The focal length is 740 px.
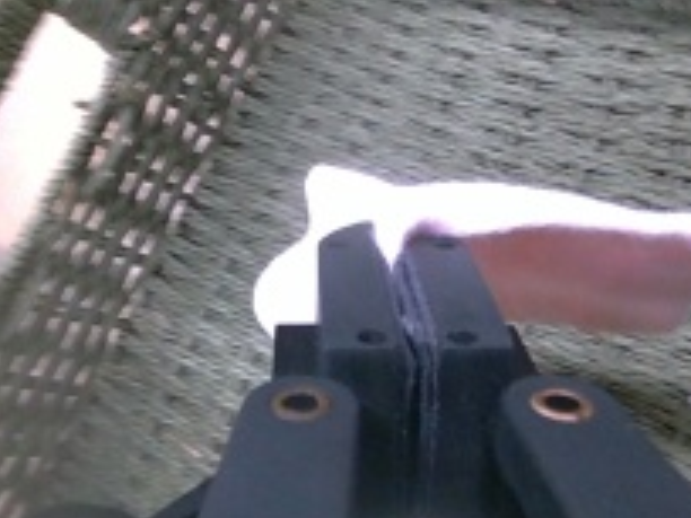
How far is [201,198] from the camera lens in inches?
11.11

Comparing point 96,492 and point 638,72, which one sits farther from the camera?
point 96,492

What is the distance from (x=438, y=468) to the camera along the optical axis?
0.081 m

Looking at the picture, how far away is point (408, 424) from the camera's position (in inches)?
3.28

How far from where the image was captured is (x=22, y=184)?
0.295 meters

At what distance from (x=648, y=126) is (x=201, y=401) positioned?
0.170 metres

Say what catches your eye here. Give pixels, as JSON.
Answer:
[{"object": "sock", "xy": [601, 262]}]

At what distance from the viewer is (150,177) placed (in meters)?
0.262

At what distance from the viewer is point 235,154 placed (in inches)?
11.12

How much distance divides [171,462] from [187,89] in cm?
13.2

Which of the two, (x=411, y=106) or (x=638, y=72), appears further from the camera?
(x=411, y=106)

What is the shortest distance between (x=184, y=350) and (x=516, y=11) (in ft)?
0.545

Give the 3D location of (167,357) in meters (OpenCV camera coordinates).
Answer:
(-0.065, 0.036, 0.268)

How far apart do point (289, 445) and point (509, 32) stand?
0.215 metres

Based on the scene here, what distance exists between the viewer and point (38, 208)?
228 millimetres

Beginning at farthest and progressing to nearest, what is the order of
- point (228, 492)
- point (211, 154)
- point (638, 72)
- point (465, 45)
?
point (211, 154) > point (465, 45) > point (638, 72) > point (228, 492)

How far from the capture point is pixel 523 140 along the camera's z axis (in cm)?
23.8

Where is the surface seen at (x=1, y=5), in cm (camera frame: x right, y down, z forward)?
(-9.4, -6.9, 19.5)
